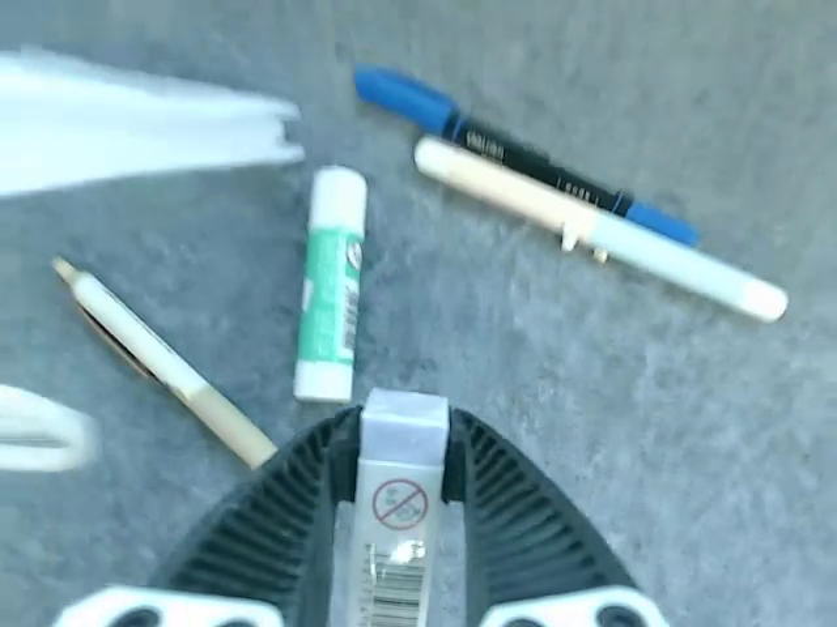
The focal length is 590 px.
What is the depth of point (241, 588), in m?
0.079
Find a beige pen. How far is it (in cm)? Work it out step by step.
Pixel: (162, 367)
Edge pixels: (148, 373), (171, 348)
Size in the image = sqrt((171 - 148)**2 + (373 - 348)**2) = 34 px
Physical size ~ 1.2 cm
Depth = focal length * physical size / size in the image = 590 * 1.2 / 34 = 20.8 cm
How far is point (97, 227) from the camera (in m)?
0.231
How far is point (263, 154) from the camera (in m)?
0.233
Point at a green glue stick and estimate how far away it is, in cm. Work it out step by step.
Pixel: (327, 280)
Edge pixels: (322, 400), (340, 168)
Size in the image = sqrt((340 - 322)**2 + (400 - 168)**2) = 233 px
Physical size ~ 8.3 cm
Depth = focal length * physical size / size in the image = 590 * 8.3 / 233 = 21.0 cm
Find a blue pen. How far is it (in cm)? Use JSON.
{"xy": [523, 157], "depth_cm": 21.8}
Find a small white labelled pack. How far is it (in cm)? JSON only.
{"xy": [398, 497], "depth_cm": 11.7}
